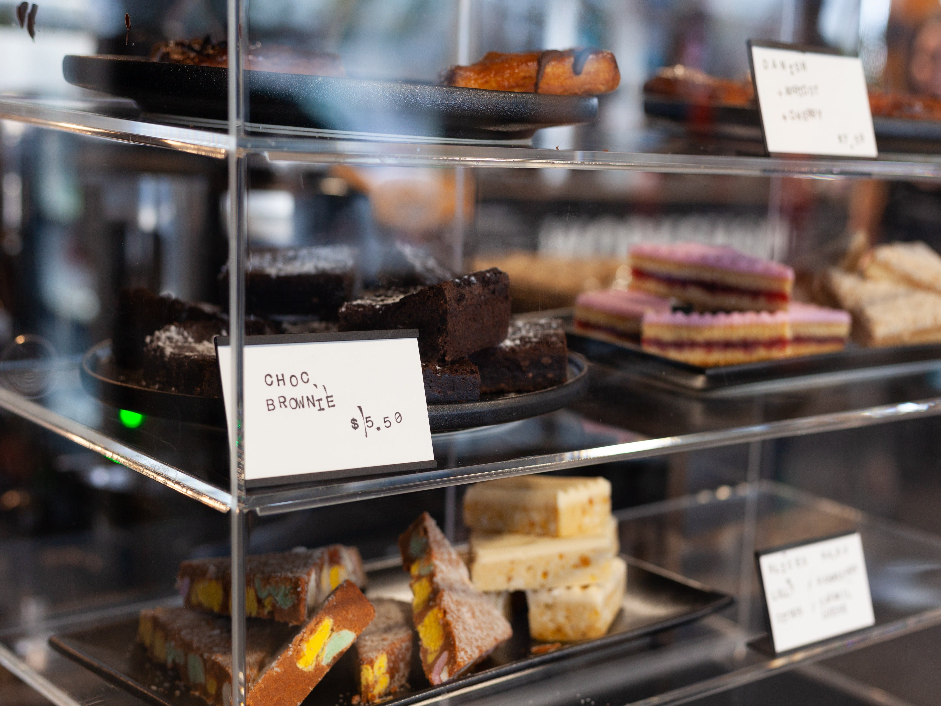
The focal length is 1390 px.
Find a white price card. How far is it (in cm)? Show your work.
Pixel: (330, 406)
Edge pixels: (227, 402), (426, 408)
Size in pixels = sqrt((426 - 227)**2 + (408 - 402)**2) = 199 px
True size ~ 8.8 cm
Distance from the camera = focal length * true size / size in pixels = 1390 * 8.8 / 199 = 61.5 cm
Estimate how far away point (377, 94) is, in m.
0.649
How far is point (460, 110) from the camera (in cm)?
68.2
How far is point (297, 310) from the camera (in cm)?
76.2
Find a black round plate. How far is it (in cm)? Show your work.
Pixel: (329, 100)
Edge pixels: (66, 77), (593, 119)
Size in pixels = sqrt((593 - 66)**2 + (119 - 77)**2) = 529 px
True size ~ 25.2 cm
Distance from the camera = focal length * true size / size in pixels = 1390 * 25.2 / 529 = 66.2 cm
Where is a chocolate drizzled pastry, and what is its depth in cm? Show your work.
Pixel: (254, 58)
Edge pixels: (151, 50), (343, 65)
Size in pixels = sqrt((343 - 151)**2 + (65 - 50)**2) = 193 px
True size ~ 9.6 cm
Distance from the camera = focal length * true size / size in pixels = 1390 * 9.6 / 193 = 69.1 cm
